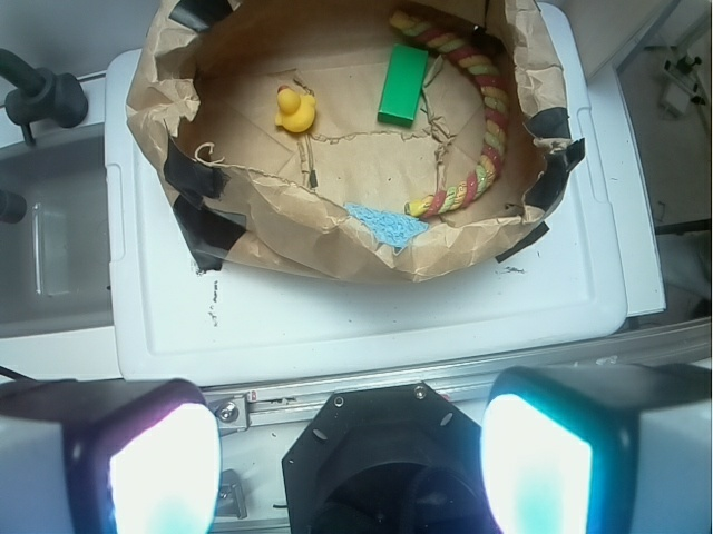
Give me the depth of pixel (347, 160). Answer in a sentence. I'd say 300 millimeters.
Calculate the distance from the white tabletop at (368, 323) to pixel (99, 305). Tell me briefly. About 223 millimeters, straight-line.
Find the distance between pixel (451, 41) and the camera. Tell me briefly. Maybe 281 millimeters.
how far away is pixel (274, 507) from pixel (341, 136)
Tell me briefly. Straight line: 300 millimeters.
How far back from the lens is the white tabletop at (368, 323)? Tell me briefly. 286 millimeters from the camera.
How far off is pixel (347, 160) from pixel (96, 38)? Tell me briefly. approx 250 millimeters
How far from the camera would you say pixel (274, 507) is? Tell me briefly. Maybe 274 millimeters.
How far away from the viewer does pixel (99, 305) sit? Tell me briefly. 297 millimeters or so.
